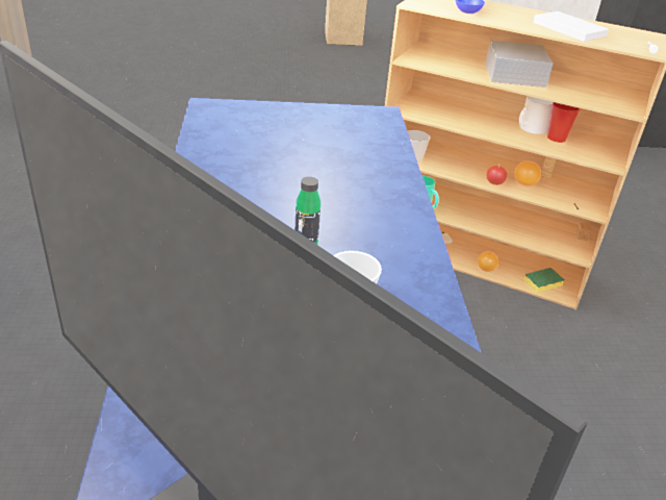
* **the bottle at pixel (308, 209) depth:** 114cm
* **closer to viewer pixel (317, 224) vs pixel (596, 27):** pixel (317, 224)
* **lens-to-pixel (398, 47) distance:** 201cm
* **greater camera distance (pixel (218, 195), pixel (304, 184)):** pixel (304, 184)
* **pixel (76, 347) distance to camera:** 76cm
